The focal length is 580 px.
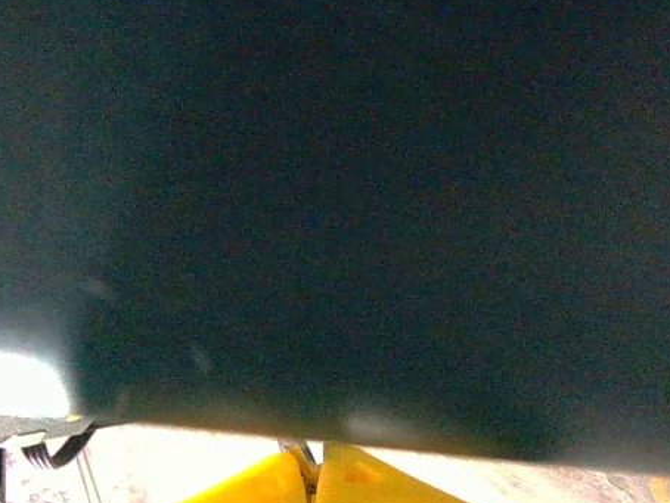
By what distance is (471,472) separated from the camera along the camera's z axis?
0.435 feet

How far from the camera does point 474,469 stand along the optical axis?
132 millimetres

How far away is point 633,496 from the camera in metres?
0.100

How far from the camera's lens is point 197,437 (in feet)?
0.999

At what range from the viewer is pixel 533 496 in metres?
0.118

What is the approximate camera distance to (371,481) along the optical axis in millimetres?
78

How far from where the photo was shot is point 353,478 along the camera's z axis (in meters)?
0.080

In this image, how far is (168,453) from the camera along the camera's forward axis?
34.7 centimetres

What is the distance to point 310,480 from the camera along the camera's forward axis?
80 millimetres
